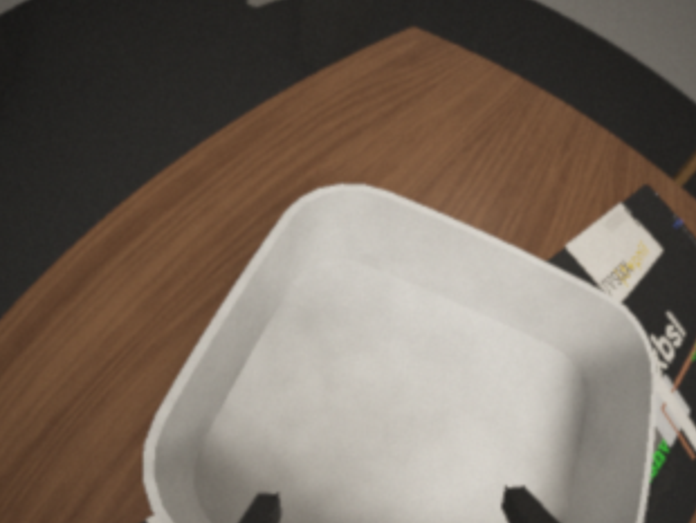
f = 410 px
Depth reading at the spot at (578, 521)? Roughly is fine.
16 cm
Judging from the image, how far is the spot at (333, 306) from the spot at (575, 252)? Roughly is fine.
20 cm
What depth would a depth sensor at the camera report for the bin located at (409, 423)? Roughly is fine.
20 cm
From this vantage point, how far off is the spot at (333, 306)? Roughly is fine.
24 cm
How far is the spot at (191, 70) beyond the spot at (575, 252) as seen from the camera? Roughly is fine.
135 cm
